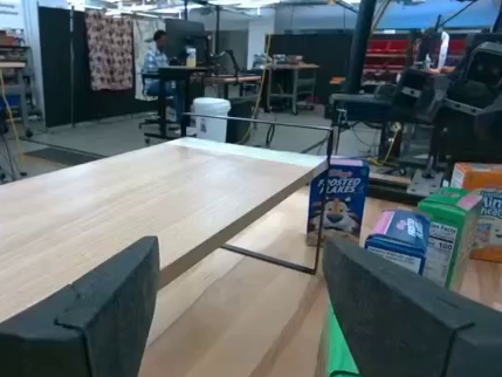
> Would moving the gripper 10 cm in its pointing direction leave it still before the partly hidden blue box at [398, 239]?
yep
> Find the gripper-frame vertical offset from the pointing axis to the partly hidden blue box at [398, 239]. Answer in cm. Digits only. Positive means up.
-7.9
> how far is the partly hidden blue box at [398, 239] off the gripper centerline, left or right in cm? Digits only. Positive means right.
13.2
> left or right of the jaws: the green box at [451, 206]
right
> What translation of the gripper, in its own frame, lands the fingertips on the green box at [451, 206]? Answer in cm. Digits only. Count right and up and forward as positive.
[21.5, -8.2, 22.6]
